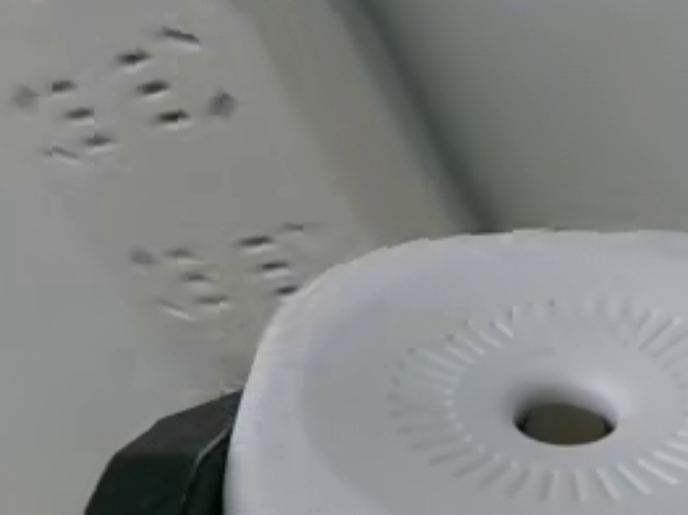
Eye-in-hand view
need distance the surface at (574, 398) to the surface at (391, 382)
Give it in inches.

I'd say 0.6in.

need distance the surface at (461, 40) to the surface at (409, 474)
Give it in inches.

I'd say 4.8in.

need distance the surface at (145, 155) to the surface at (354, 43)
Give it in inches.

I'd say 1.8in.

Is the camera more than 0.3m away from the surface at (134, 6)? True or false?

false

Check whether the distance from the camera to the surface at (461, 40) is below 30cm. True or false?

true

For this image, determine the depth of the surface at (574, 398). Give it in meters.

0.088m or so.

